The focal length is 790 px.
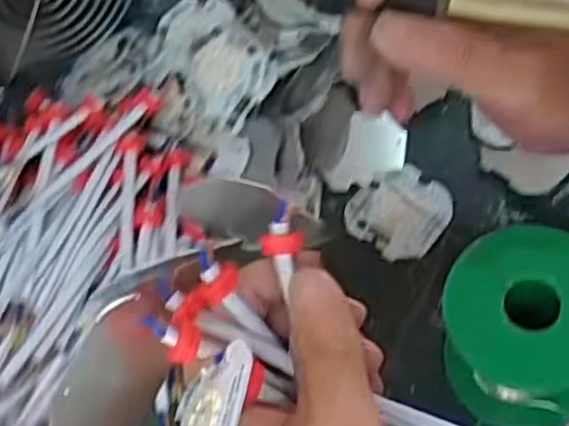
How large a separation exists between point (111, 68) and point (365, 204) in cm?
16.7

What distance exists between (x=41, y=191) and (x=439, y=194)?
0.652 feet

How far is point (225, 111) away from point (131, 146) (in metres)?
0.050

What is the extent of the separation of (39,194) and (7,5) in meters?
0.104

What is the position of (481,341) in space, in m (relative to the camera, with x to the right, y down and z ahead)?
(0.077, 0.050, 0.303)

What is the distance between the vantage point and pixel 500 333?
0.302 meters

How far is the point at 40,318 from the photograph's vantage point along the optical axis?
0.375 meters

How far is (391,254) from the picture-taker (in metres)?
0.395

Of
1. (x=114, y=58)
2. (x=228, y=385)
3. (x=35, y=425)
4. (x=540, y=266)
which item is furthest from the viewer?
(x=114, y=58)

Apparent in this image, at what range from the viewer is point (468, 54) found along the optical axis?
274mm

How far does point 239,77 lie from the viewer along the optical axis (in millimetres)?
411

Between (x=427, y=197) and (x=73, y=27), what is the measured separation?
0.218 meters

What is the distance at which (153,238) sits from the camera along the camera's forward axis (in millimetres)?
393

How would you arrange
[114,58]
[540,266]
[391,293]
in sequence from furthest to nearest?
1. [114,58]
2. [391,293]
3. [540,266]

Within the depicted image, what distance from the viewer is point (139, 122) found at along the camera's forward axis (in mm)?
413

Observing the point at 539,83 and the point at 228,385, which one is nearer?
the point at 228,385

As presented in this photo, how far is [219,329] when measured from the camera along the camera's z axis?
0.251 meters

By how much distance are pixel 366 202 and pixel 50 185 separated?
0.157 m

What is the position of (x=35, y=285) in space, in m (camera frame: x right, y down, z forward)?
(-0.117, 0.034, 0.382)

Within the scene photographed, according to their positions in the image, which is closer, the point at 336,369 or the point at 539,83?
the point at 336,369

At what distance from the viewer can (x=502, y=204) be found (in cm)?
39.5

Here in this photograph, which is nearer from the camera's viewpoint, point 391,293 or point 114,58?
point 391,293

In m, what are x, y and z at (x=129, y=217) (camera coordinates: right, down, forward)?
(-0.075, 0.002, 0.396)
